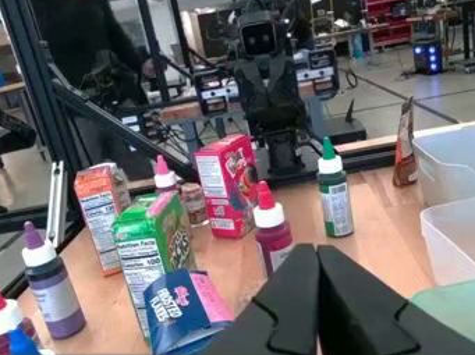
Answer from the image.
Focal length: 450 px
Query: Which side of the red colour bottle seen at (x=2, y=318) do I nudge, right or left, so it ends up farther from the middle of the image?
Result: right
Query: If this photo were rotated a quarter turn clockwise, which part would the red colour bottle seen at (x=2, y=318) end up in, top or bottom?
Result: top
